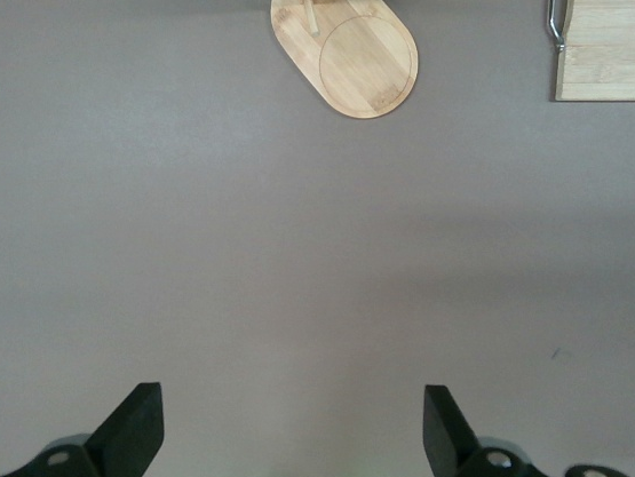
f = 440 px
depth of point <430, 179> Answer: About 0.610 meters
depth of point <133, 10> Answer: About 0.584 meters
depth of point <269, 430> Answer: About 0.679 meters
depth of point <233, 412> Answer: About 0.675 meters
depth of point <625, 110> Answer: About 0.589 meters
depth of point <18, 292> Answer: About 0.652 meters
